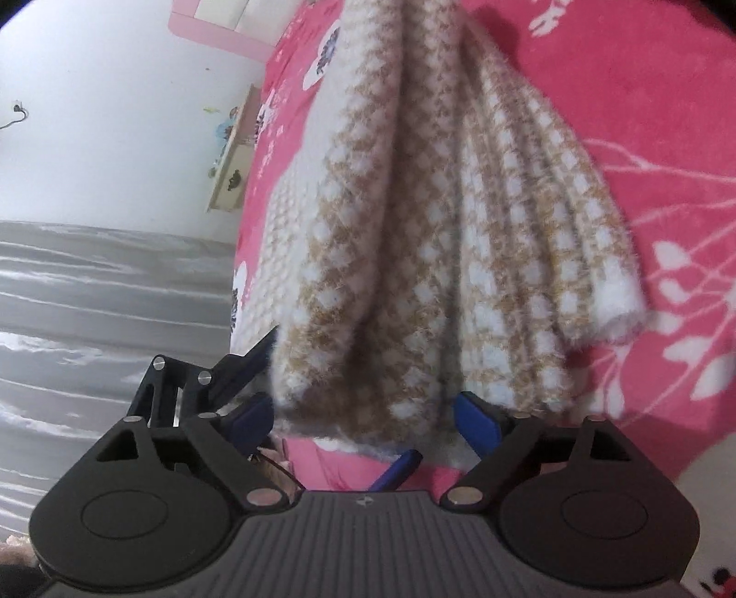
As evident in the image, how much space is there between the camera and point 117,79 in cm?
94.3

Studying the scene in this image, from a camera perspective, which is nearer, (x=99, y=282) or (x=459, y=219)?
(x=459, y=219)

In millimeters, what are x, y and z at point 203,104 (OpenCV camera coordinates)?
(-757, -992, 1267)

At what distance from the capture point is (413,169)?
148 mm

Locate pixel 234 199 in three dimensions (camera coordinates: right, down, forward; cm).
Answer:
(-60.6, -53.6, 146.4)

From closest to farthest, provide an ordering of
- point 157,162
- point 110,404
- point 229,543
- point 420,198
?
point 229,543 → point 420,198 → point 110,404 → point 157,162

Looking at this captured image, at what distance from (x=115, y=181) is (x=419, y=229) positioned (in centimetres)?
176.9

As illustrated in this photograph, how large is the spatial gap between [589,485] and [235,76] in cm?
166.8

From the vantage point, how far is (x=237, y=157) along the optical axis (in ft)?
4.002

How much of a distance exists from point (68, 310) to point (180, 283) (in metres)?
0.564

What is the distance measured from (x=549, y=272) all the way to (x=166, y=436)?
16.0 centimetres

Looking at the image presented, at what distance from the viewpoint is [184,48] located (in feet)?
3.119

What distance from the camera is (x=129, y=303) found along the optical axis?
48.56 inches

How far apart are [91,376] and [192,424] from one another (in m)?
1.480

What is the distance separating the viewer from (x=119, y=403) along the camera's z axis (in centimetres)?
111.8

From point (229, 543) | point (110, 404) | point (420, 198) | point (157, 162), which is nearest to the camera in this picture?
point (229, 543)

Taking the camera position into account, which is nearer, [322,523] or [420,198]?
[322,523]

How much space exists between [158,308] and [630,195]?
156.2 cm

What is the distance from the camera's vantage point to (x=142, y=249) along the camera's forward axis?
4.400 ft

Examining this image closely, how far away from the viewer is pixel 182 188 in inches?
57.69

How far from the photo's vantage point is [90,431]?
1.015 m

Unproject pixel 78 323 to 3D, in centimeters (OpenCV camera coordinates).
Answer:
(-121.6, 3.4, 109.0)

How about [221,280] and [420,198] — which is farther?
[221,280]
